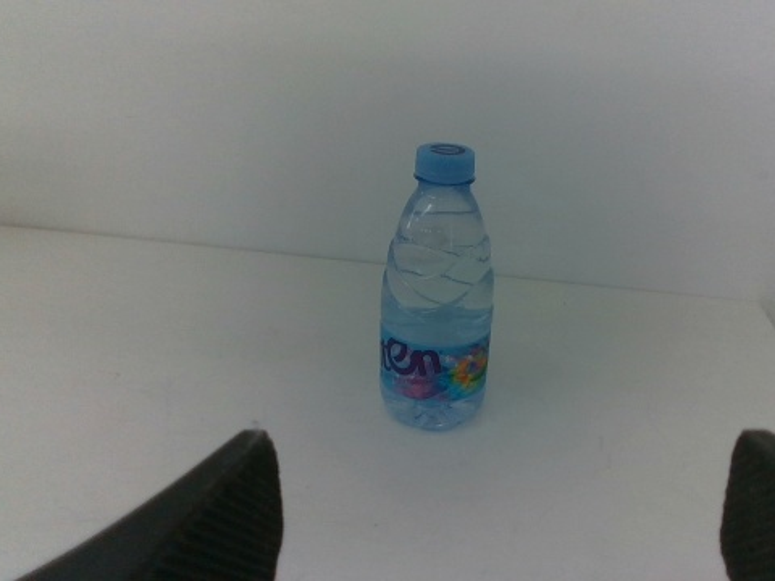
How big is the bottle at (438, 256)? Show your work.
Actual size ≈ 16.7 cm
Edges: (431, 430), (444, 144)
Size in the image = sqrt((444 - 431)^2 + (430 - 144)^2) = 286 px
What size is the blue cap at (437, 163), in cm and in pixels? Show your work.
Actual size ≈ 3.0 cm
Edges: (415, 163), (473, 163)
Size in the image = 473 - 415 = 58 px
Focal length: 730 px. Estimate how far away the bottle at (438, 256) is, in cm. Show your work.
Distance = focal length * actual size / size in the image = 730 * 16.7 / 286 = 42.6 cm
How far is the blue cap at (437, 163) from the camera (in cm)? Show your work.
Distance = focal length * actual size / size in the image = 730 * 3.0 / 58 = 37.8 cm
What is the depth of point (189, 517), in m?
0.086
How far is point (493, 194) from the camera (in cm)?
64.0
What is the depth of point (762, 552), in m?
0.105
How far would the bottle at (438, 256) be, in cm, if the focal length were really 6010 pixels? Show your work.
Distance = focal length * actual size / size in the image = 6010 * 16.7 / 286 = 350.9 cm
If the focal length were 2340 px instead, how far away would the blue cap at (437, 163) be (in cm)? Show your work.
Distance = focal length * actual size / size in the image = 2340 * 3.0 / 58 = 121.0 cm
